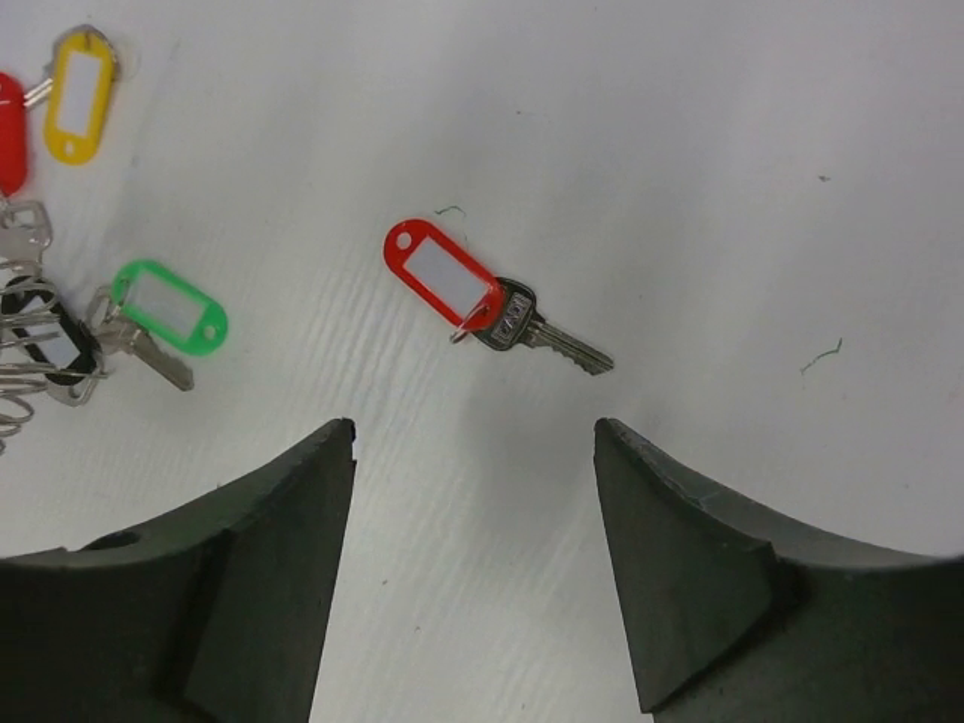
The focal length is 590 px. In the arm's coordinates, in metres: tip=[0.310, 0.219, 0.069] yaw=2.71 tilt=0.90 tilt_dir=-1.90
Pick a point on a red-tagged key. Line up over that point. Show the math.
Red-tagged key: pixel (424, 256)
Where the gripper would land: (496, 411)
Gap right in the image ≈ -0.026 m
Gap up in the image ≈ 0.055 m
Image right, in the arm's axes = (cos(yaw), sin(yaw)) = (cos(2.71), sin(2.71)) = (-0.908, 0.418)
Image up, in the arm's axes = (-sin(yaw), cos(yaw)) = (-0.418, -0.908)
Move = gap right × image right + gap up × image up = -0.026 × (-0.908, 0.418) + 0.055 × (-0.418, -0.908) = (0.001, -0.061) m
Goal = tip + move = (0.310, 0.219) + (0.001, -0.061) = (0.311, 0.158) m
Length of the move = √(0.001² + (-0.061)²) = 0.061 m
Lined up before the move (within 0.02 m)? 0.061 ≥ 0.02, so no
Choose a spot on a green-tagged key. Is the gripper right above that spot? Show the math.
Green-tagged key: pixel (148, 292)
Where the gripper would land: (496, 411)
Gap right in the image ≈ -0.133 m
Gap up in the image ≈ 0.043 m
Image right, in the arm's axes = (cos(yaw), sin(yaw)) = (cos(2.71), sin(2.71)) = (-0.908, 0.418)
Image up, in the arm's axes = (-sin(yaw), cos(yaw)) = (-0.418, -0.908)
Move = gap right × image right + gap up × image up = -0.133 × (-0.908, 0.418) + 0.043 × (-0.418, -0.908) = (0.103, -0.095) m
Goal = tip + move = (0.310, 0.219) + (0.103, -0.095) = (0.413, 0.124) m
Length of the move = √(0.103² + (-0.095)²) = 0.140 m
Lined up (within 0.02 m)? 0.140 ≥ 0.02, so no
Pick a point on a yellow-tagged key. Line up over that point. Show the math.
Yellow-tagged key: pixel (82, 76)
Where the gripper would land: (496, 411)
Gap right in the image ≈ -0.158 m
Gap up in the image ≈ 0.125 m
Image right, in the arm's axes = (cos(yaw), sin(yaw)) = (cos(2.71), sin(2.71)) = (-0.908, 0.418)
Image up, in the arm's axes = (-sin(yaw), cos(yaw)) = (-0.418, -0.908)
Move = gap right × image right + gap up × image up = -0.158 × (-0.908, 0.418) + 0.125 × (-0.418, -0.908) = (0.091, -0.180) m
Goal = tip + move = (0.310, 0.219) + (0.091, -0.180) = (0.401, 0.039) m
Length of the move = √(0.091² + (-0.180)²) = 0.202 m
Lined up before the move (within 0.02 m)? 0.202 ≥ 0.02, so no
